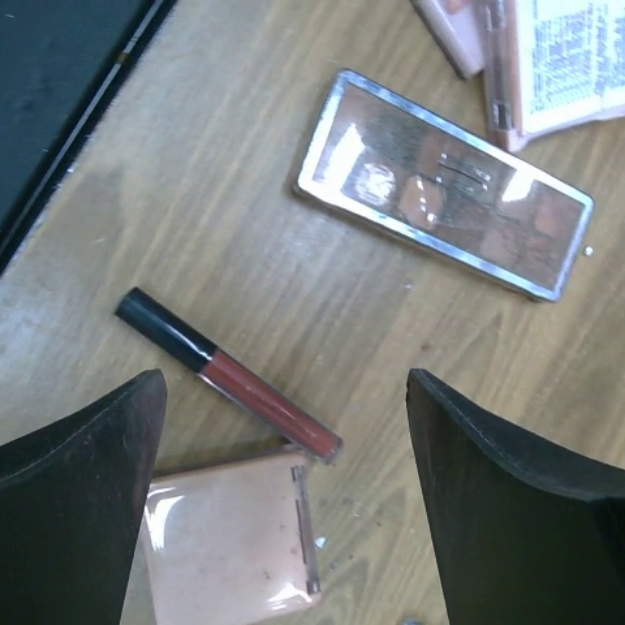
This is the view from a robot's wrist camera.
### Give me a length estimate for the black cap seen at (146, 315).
I'd say 38 mm.

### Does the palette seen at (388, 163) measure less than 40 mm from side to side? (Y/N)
N

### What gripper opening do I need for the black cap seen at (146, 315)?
Looks like 12 mm.

